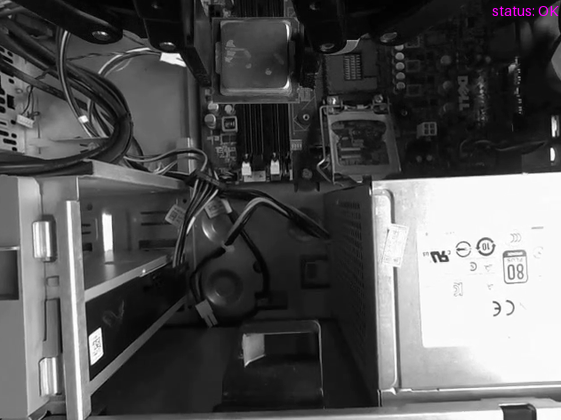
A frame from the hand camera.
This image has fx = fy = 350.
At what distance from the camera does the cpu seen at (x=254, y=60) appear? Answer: 144 mm
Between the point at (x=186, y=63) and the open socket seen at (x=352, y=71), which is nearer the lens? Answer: The point at (x=186, y=63)
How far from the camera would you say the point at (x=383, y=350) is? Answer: 127 mm
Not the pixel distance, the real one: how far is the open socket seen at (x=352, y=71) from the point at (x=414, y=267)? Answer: 186 mm
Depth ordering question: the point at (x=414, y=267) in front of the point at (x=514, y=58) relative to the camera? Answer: Yep
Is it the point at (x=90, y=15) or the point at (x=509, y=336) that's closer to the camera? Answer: The point at (x=90, y=15)
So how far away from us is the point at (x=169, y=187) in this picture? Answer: 223 mm
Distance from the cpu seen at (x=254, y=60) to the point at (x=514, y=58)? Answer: 222 mm
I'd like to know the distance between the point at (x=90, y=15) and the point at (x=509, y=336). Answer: 169 mm
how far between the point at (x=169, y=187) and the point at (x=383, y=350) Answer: 158 mm
